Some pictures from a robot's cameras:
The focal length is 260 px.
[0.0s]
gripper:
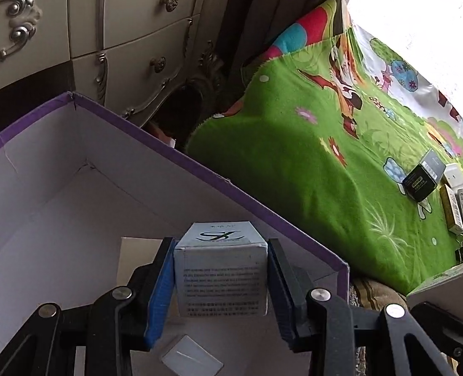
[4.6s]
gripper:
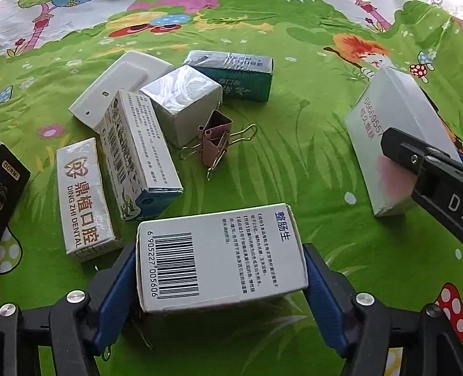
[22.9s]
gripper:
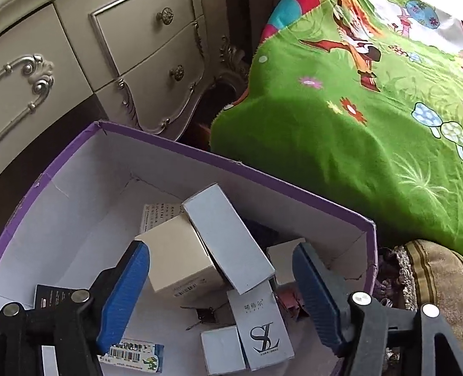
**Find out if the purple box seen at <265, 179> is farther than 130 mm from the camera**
yes

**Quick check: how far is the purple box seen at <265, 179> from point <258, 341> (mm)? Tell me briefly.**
Approximately 144 mm.

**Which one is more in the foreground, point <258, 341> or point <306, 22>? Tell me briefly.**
Point <258, 341>, I think.

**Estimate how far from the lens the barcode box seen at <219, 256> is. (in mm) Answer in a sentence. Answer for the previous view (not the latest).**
It's roughly 102 mm from the lens.

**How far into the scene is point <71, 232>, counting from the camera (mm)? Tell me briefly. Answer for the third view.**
Roughly 277 mm.

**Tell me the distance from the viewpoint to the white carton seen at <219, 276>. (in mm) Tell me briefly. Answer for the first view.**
Roughly 111 mm from the viewpoint.

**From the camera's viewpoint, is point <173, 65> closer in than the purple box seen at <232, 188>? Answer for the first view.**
no

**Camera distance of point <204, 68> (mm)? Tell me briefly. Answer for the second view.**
About 183 mm from the camera.

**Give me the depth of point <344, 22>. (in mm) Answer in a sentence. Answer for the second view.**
It's about 340 mm away.

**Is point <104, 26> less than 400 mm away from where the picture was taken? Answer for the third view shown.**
yes

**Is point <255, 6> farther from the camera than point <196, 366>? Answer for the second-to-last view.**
yes

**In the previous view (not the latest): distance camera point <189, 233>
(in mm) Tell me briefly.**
Depth: 105 mm.

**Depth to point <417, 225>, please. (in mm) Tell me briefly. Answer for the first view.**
Looks like 247 mm.

